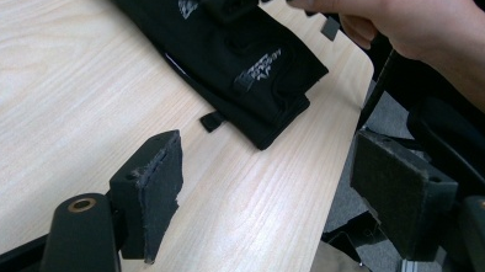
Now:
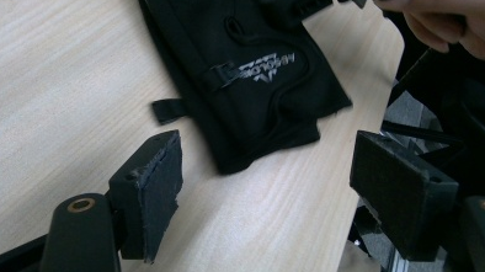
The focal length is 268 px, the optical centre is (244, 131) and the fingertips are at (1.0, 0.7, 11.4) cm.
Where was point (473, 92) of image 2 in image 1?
[432, 108]
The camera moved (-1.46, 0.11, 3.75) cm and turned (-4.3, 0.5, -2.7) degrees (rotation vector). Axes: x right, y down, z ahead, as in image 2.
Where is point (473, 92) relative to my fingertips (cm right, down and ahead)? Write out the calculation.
In image 1: (432, 108)
Lens distortion: small
With the camera's turn undone = (432, 108) rotated by (4.3, -0.5, 2.7) degrees = (431, 97)
Disparity in x = 431 - 473 = -42 px
Pixels from centre = 431 - 244 = 187 px
Depth = (focal length · move right - pixels from centre · move ahead) / disparity = (268 · (-1.46) - 187 · 3.75) / (-42) = (-391.28 - 701.25) / (-42) = -1092.53 / (-42) = 26.0 cm
Right of the camera ≈ 22.5 cm
Down from the camera ≈ -3.8 cm
From the fingertips = (right, down, depth) - fingertips = (22.5, -3.8, 26.0) - (1.0, 0.7, 11.4) = (21.5, -4.5, 14.6) cm
If I closed now, would that point be between the fingertips? no
